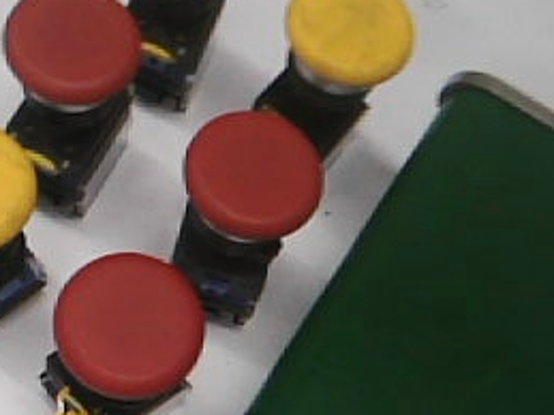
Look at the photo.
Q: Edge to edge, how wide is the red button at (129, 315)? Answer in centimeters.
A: 3.7 centimeters.
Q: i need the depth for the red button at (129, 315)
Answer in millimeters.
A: 260 millimeters.
